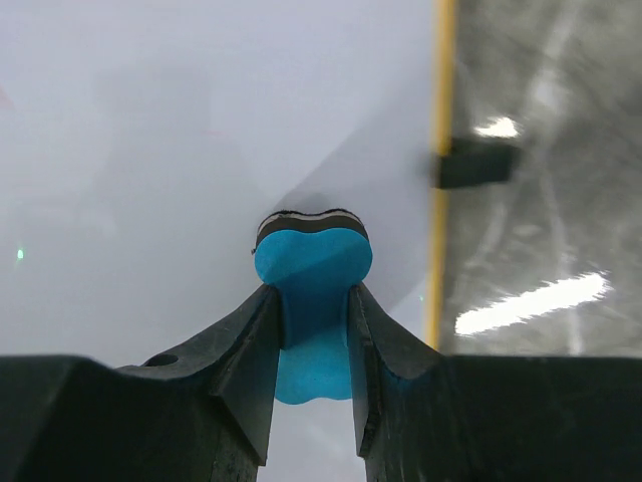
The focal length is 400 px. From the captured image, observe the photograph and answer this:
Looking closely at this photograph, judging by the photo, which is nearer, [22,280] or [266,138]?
[266,138]

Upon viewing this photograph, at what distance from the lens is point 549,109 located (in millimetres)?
150

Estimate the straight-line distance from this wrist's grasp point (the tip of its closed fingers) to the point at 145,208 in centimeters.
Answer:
7.2

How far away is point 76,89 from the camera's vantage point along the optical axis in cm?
13.7

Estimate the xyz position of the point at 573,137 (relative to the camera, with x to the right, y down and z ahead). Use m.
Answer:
(0.093, -0.039, 0.148)

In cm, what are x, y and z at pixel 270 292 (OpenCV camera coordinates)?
(-1.9, 1.7, 12.5)

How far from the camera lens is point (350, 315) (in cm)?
11.5

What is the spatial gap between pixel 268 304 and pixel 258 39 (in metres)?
0.089

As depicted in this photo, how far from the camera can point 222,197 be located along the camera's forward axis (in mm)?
151

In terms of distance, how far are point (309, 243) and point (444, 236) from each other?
93 millimetres

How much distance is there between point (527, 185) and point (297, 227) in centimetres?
10.2

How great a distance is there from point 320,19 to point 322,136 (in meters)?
0.039

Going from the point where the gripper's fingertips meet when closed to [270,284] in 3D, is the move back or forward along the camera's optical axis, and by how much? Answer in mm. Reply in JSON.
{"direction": "back", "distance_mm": 23}

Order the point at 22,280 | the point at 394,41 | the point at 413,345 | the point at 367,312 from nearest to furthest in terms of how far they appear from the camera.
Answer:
the point at 413,345 → the point at 367,312 → the point at 394,41 → the point at 22,280

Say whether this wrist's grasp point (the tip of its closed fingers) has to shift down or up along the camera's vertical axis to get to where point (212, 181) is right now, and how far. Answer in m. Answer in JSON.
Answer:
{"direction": "up", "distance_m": 0.040}

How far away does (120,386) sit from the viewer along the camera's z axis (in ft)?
0.134

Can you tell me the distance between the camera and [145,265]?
162 mm

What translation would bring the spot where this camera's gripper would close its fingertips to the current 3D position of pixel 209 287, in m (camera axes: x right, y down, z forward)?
(-0.045, 0.002, 0.016)

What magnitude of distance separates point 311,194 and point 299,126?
0.026m

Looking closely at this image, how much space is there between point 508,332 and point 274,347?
122mm

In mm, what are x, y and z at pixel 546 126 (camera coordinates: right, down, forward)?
(85, -44, 152)

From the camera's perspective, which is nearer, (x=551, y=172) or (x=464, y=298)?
(x=551, y=172)

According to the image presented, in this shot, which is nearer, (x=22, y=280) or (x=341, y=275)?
(x=341, y=275)

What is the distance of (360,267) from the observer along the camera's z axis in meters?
0.124

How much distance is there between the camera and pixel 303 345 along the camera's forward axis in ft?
0.454

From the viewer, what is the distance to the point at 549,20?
141mm

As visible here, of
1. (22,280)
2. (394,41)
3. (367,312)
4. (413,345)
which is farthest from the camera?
(22,280)
